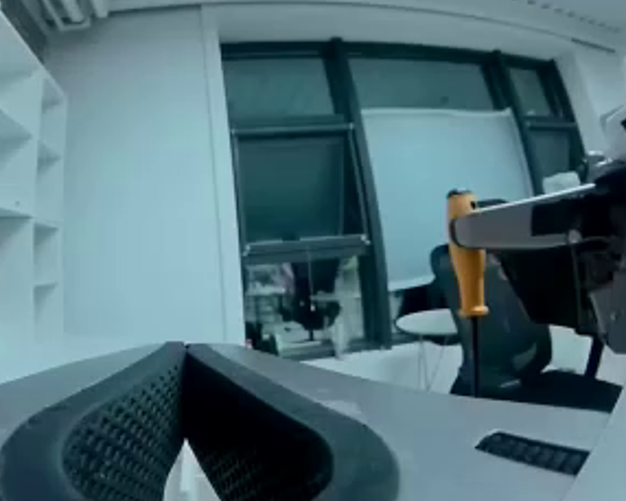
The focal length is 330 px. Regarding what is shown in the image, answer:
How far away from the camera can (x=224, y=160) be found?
1761mm

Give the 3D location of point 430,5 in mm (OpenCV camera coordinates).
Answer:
(1024, -1739, 2209)

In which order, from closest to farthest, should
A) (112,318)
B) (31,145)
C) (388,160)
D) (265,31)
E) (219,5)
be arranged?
(31,145), (112,318), (219,5), (265,31), (388,160)

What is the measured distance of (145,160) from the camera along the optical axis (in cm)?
158.4

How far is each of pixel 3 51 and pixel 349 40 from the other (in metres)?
2.449

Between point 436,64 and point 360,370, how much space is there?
2504 millimetres

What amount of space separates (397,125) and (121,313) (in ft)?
7.561

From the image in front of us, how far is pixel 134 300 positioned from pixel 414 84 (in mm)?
2635

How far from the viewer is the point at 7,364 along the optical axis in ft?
2.428

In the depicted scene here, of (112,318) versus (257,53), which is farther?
(257,53)

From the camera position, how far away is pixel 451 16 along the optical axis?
2.353m

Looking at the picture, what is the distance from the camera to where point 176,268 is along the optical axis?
1638 millimetres

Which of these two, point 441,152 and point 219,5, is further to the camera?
point 441,152

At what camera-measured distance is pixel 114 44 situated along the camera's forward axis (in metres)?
1.521

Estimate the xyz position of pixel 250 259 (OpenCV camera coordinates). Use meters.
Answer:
(-0.375, 0.059, 2.063)

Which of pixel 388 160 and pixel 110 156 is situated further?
pixel 388 160

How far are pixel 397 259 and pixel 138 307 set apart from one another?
172.8cm

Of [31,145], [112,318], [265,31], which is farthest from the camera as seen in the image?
[265,31]

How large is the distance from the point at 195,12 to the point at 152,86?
660 millimetres

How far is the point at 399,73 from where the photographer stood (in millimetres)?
2600

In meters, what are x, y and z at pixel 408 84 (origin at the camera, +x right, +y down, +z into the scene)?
(0.843, -1.292, 2.620)

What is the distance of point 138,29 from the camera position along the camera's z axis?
5.196 ft

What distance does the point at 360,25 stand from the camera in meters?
2.262
